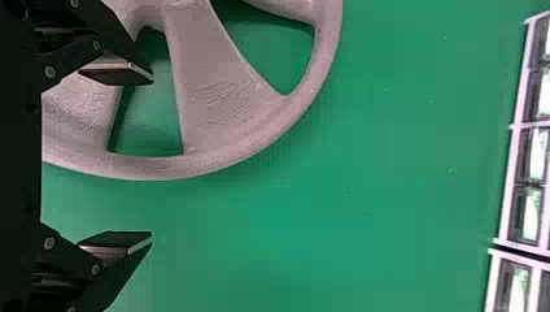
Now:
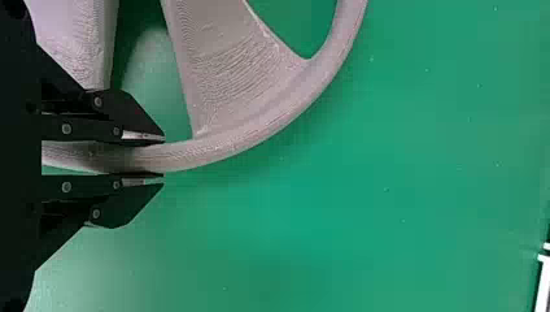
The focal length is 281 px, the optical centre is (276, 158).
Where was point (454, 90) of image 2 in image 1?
[411, 105]
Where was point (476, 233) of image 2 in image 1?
[433, 229]
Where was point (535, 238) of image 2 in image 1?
[485, 234]
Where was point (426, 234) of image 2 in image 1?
[388, 230]
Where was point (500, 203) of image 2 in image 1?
[453, 203]
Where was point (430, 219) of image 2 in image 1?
[391, 216]
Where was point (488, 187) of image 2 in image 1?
[443, 189]
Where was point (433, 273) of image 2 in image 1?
[396, 264]
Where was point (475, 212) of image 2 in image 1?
[432, 211]
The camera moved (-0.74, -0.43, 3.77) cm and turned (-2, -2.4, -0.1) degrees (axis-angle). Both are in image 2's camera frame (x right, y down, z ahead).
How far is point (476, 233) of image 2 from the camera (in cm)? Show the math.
In image 1: (433, 229)
Lens distortion: small
Corrected for the turn = (433, 229) rotated by (2, 2.4, 0.1) degrees = (447, 221)
Disparity in x = 447 - 476 = -29 px
Pixels from centre = 447 - 276 = 171 px
Depth = (focal length * move right - pixels from centre * move ahead) / disparity = (281 * (-0.74) - 171 * 3.77) / (-29) = (-207.94 - 644.67) / (-29) = -852.61 / (-29) = 29.4 cm
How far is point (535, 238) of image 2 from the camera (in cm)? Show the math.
In image 1: (485, 234)
Lens distortion: small
Corrected for the turn = (485, 234) rotated by (2, 2.4, 0.1) degrees = (502, 226)
Disparity in x = 502 - 535 = -33 px
Pixels from centre = 502 - 276 = 226 px
Depth = (focal length * move right - pixels from centre * move ahead) / disparity = (281 * (-0.74) - 226 * 3.77) / (-33) = (-207.94 - 852.02) / (-33) = -1059.96 / (-33) = 32.1 cm
